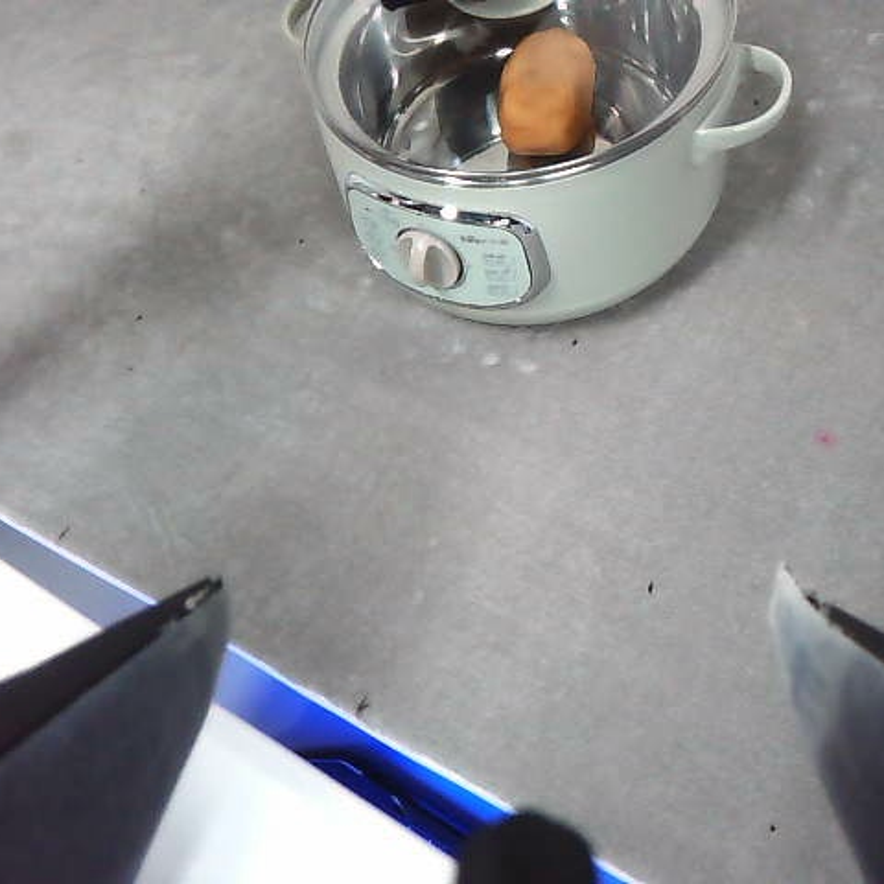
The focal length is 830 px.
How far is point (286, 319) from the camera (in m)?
0.55
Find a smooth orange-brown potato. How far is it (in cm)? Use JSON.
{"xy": [547, 78], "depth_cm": 48.9}
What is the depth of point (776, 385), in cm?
48.6
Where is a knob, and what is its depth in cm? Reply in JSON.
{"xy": [433, 262], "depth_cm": 44.8}
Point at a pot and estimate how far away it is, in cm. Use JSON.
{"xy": [498, 238], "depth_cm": 43.0}
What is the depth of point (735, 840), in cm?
37.9
